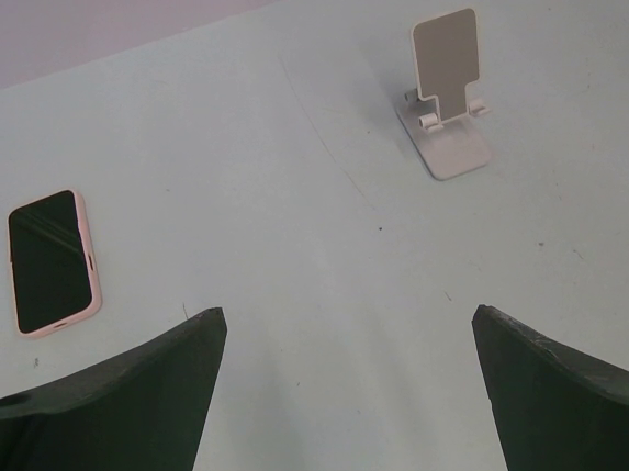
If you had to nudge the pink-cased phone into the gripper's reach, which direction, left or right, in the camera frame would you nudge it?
Right

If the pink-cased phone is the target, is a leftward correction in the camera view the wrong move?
No

